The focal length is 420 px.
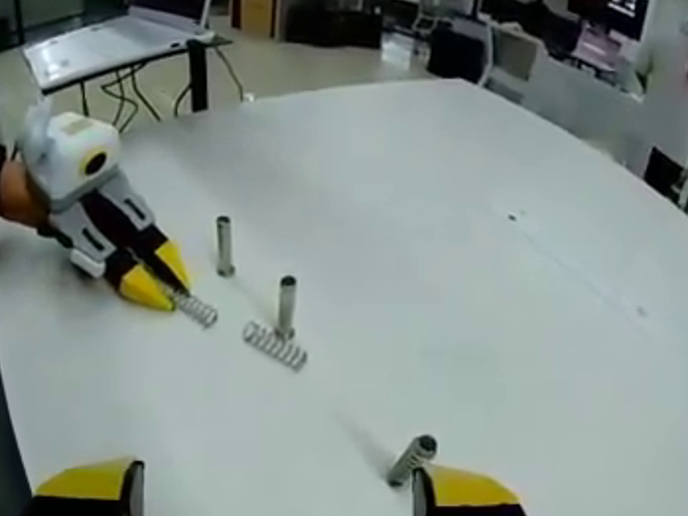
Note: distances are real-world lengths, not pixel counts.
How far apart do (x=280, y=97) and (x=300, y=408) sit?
64.2 cm

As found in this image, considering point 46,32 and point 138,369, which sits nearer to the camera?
point 138,369

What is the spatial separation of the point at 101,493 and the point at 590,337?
44.7 cm

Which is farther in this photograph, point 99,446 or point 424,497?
point 99,446

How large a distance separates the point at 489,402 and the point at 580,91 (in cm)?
113.4

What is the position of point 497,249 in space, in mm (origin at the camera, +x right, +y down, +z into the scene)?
(182, -12, 471)

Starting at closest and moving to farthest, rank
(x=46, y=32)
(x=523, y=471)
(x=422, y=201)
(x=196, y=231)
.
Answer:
(x=523, y=471), (x=196, y=231), (x=422, y=201), (x=46, y=32)

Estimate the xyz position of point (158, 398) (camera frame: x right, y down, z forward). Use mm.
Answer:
(-129, 100, 262)

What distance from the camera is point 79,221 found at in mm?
293

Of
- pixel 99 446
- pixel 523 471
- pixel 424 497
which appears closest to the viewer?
pixel 424 497

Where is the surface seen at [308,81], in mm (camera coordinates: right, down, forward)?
(-256, -1517, 3361)

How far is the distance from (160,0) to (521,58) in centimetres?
217.2

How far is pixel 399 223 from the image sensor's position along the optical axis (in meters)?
0.477

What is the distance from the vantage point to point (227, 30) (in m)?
4.700

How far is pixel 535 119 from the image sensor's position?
97.3cm

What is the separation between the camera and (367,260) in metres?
0.414

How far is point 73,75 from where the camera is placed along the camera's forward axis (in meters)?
0.426

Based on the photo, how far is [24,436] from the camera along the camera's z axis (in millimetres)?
211

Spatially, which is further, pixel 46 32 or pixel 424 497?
pixel 46 32

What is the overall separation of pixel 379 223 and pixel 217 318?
218 mm

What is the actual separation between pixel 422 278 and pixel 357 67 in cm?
409.8

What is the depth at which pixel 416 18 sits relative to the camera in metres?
4.861

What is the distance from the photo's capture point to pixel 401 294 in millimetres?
385
